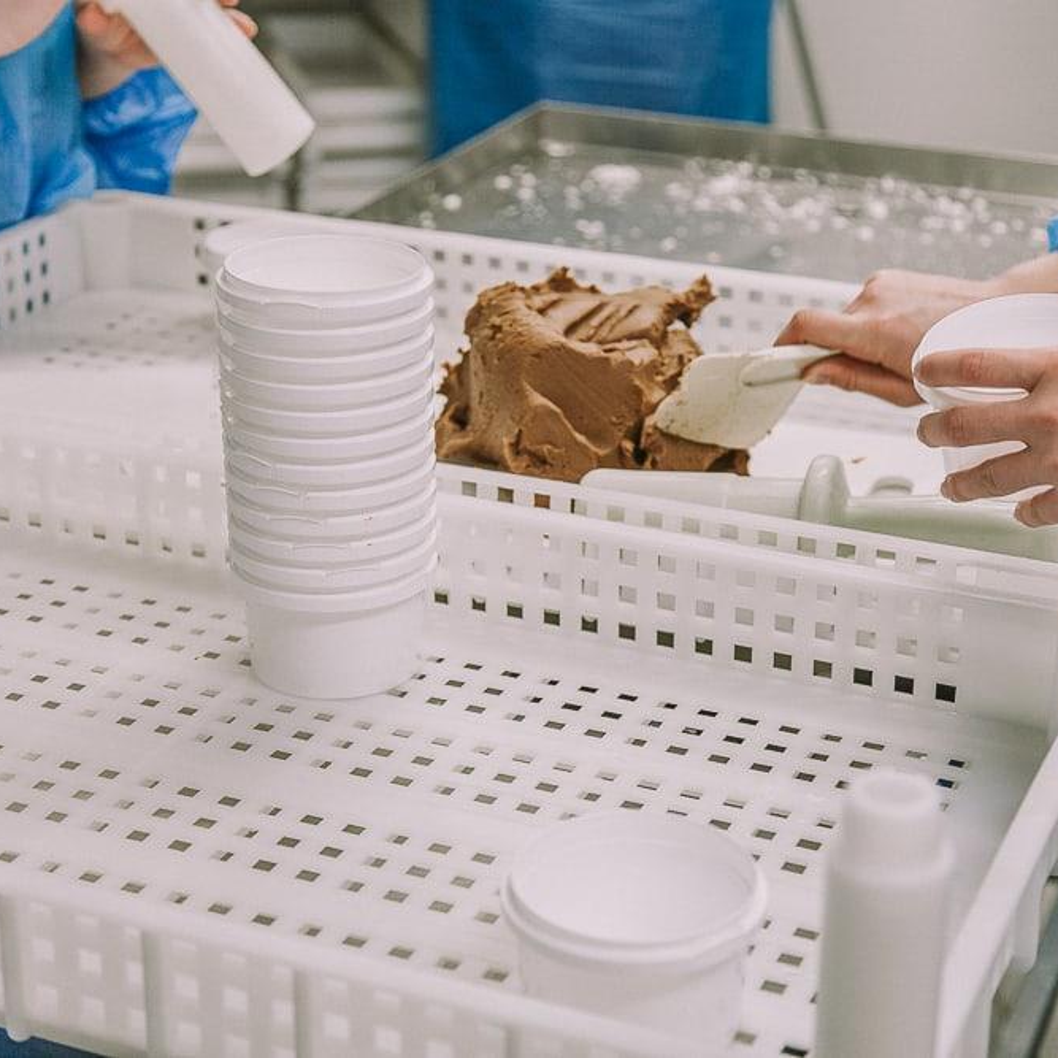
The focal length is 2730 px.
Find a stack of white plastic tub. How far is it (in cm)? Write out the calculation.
Location: (330, 457)
Opposite edges: (321, 235), (337, 695)
Size in the image = sqrt((337 - 321)^2 + (695 - 235)^2) = 460 px
True size ≈ 18.9 cm
Depth = focal length * true size / size in the image = 2730 * 18.9 / 460 = 112.2 cm
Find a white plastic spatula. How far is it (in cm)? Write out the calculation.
Location: (736, 395)
Opposite edges: (659, 427), (833, 352)
Size in the image = sqrt((833 - 659)^2 + (427 - 352)^2) = 189 px
True size ≈ 9.4 cm
Depth = focal length * true size / size in the image = 2730 * 9.4 / 189 = 135.8 cm
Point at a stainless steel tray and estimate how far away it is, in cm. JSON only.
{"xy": [735, 192], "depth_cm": 205.6}
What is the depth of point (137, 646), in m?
1.220
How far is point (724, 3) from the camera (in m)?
2.518
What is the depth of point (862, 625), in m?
1.194
